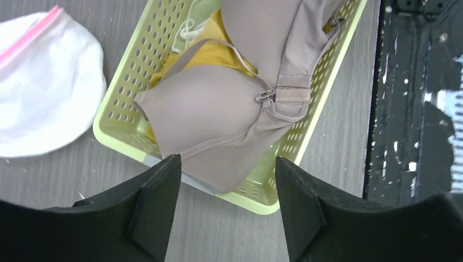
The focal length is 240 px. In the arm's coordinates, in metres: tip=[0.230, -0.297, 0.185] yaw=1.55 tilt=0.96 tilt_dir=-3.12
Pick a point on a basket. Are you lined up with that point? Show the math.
Basket: at (119, 124)
Where the gripper would land, going straight down: (234, 157)
Gap right in the picture ≈ -0.136 m
Gap up in the picture ≈ 0.038 m
Picture right, in the arm's axes = (cos(yaw), sin(yaw)) = (cos(1.55), sin(1.55)) = (0.021, 1.000)
Picture up, in the arm's axes = (-sin(yaw), cos(yaw)) = (-1.000, 0.021)
Move = gap right × picture right + gap up × picture up = -0.136 × (0.021, 1.000) + 0.038 × (-1.000, 0.021) = (-0.041, -0.135) m
New position = tip + move = (0.230, -0.297) + (-0.041, -0.135) = (0.189, -0.432) m
Length of the move = √((-0.041)² + (-0.135)²) = 0.141 m
Lined up (within 0.02 m)? 0.141 ≥ 0.02, so no
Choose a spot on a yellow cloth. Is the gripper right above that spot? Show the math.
Yellow cloth: at (214, 54)
Where the gripper would land, going straight down: (234, 157)
Gap right in the picture ≈ -0.025 m
Gap up in the picture ≈ 0.125 m
Picture right, in the arm's axes = (cos(yaw), sin(yaw)) = (cos(1.55), sin(1.55)) = (0.021, 1.000)
Picture up, in the arm's axes = (-sin(yaw), cos(yaw)) = (-1.000, 0.021)
Move = gap right × picture right + gap up × picture up = -0.025 × (0.021, 1.000) + 0.125 × (-1.000, 0.021) = (-0.126, -0.022) m
New position = tip + move = (0.230, -0.297) + (-0.126, -0.022) = (0.104, -0.319) m
Length of the move = √((-0.126)² + (-0.022)²) = 0.128 m
Lined up (within 0.02 m)? 0.128 ≥ 0.02, so no
